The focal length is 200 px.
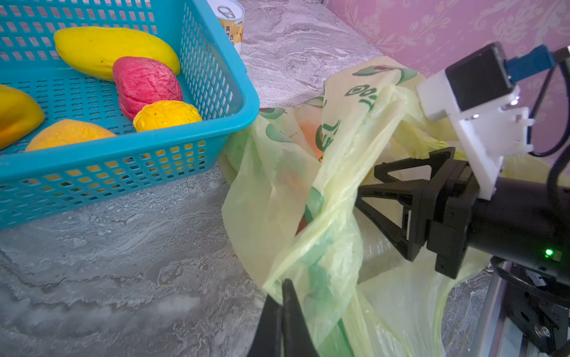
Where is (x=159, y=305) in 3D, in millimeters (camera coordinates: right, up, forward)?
(-106, -105, 172)

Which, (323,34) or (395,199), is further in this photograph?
(323,34)

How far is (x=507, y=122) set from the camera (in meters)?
0.13

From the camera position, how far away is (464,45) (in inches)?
18.75

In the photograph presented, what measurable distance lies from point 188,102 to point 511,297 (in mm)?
497

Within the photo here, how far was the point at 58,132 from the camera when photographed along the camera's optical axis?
6.99 inches

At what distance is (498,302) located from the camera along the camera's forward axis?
258 millimetres

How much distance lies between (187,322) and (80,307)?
0.271ft

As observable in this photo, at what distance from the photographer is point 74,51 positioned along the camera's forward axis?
0.22 meters

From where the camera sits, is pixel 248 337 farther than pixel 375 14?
No

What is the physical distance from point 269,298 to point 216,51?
0.726ft

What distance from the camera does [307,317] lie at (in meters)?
0.10

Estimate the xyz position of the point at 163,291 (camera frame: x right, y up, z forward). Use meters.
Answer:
(-0.106, -0.096, 0.177)

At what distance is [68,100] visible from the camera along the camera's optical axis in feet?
0.79

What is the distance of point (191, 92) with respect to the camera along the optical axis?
0.942ft

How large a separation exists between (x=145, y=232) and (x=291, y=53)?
0.41 meters

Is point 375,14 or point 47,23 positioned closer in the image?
point 47,23
